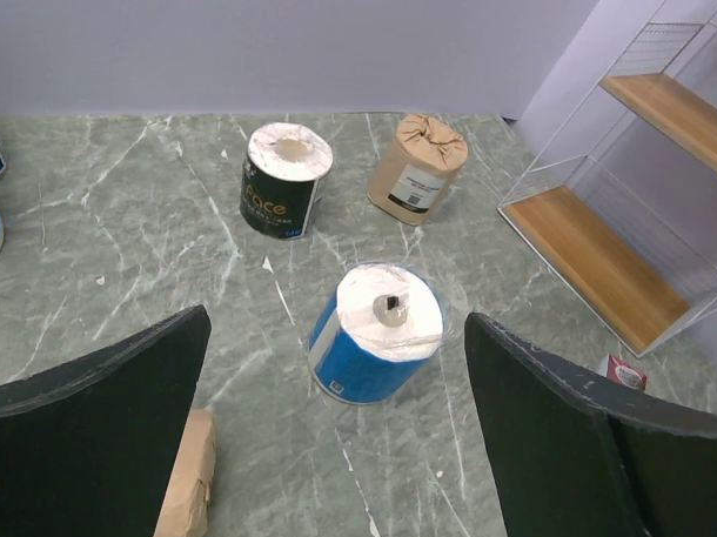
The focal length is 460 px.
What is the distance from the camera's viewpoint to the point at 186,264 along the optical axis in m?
0.51

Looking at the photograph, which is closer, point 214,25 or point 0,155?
point 0,155

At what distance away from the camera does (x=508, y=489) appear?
0.352 feet

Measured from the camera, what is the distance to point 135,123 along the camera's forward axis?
61.9 centimetres

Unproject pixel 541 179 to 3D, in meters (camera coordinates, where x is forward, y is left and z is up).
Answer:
(0.860, -0.341, 0.167)

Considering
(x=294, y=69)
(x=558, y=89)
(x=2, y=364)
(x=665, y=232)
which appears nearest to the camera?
(x=2, y=364)

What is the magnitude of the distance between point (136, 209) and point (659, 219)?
2.602 ft

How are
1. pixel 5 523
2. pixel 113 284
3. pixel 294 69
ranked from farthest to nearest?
pixel 294 69
pixel 113 284
pixel 5 523

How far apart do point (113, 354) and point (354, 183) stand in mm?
602

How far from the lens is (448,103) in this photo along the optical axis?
885mm

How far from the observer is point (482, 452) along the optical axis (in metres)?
0.49

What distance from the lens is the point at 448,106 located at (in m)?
0.89

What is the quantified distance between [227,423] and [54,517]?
1.211ft

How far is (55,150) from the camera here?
0.55 metres

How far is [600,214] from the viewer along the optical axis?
0.83m

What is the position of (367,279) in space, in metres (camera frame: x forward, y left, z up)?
(0.441, -0.008, -0.010)

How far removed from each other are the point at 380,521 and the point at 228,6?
2.006ft

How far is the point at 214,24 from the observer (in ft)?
1.92

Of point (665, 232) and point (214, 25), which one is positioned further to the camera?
point (665, 232)

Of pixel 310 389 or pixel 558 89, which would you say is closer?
pixel 310 389

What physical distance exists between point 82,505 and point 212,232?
0.49 meters

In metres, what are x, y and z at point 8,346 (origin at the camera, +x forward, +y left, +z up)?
(0.404, 0.314, -0.070)

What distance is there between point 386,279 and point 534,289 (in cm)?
31.4
